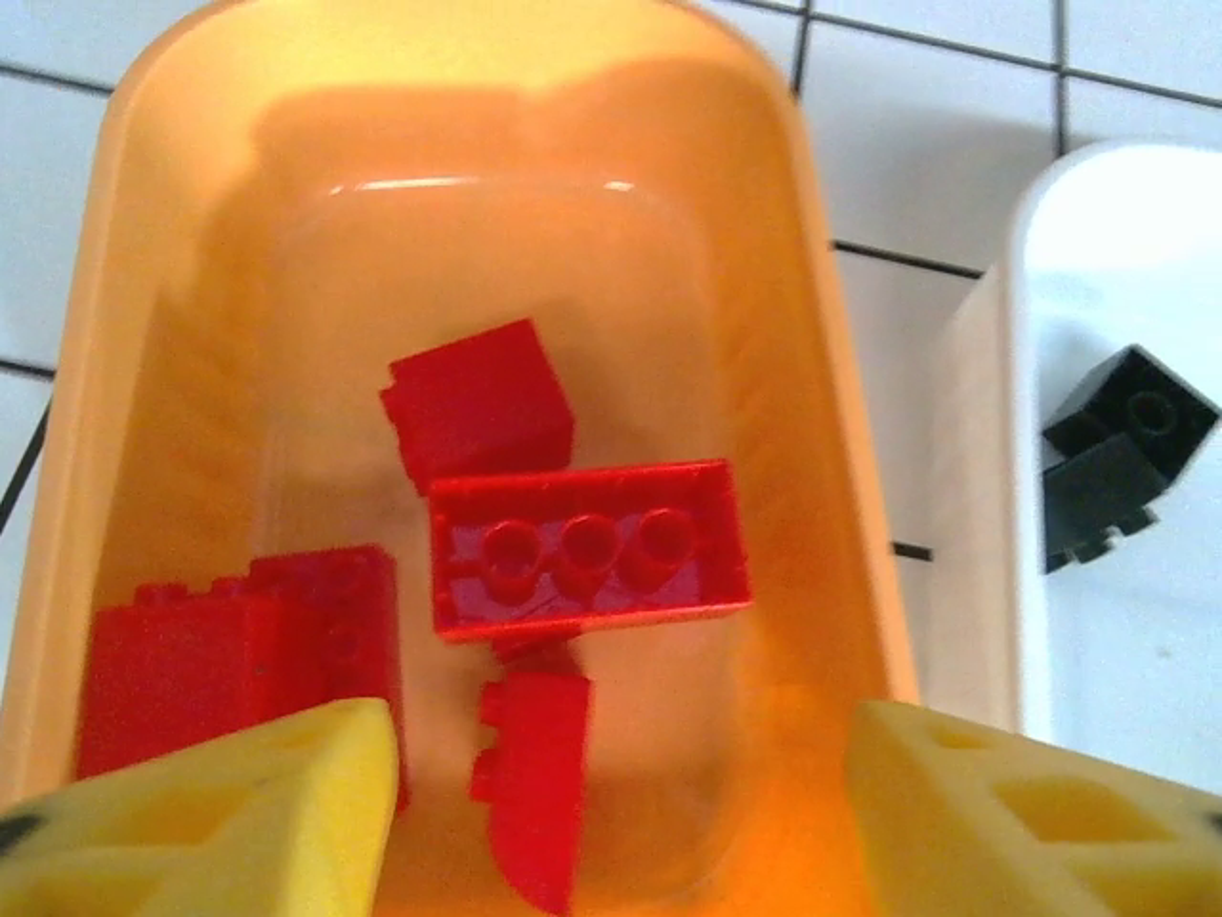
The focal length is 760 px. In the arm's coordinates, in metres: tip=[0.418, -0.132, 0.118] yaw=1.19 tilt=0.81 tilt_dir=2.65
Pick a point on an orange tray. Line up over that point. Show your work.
Orange tray: at (478, 136)
Spot straight below the gripper: (576, 737)
Offset right in the picture ≈ -0.031 m
Offset up in the picture ≈ 0.172 m
Picture right, in the arm's axes = (cos(yaw), sin(yaw)) = (cos(1.19), sin(1.19)) = (0.372, 0.928)
Picture up, in the arm's axes = (-sin(yaw), cos(yaw)) = (-0.928, 0.372)
Move = offset right × picture right + offset up × picture up = -0.031 × (0.372, 0.928) + 0.172 × (-0.928, 0.372) = (-0.171, 0.035) m
New position = tip + move = (0.418, -0.132) + (-0.171, 0.035) = (0.247, -0.097) m
Length of the move = √((-0.171)² + 0.035²) = 0.175 m
Lined up to begin with (within 0.02 m)? 0.175 ≥ 0.02, so no
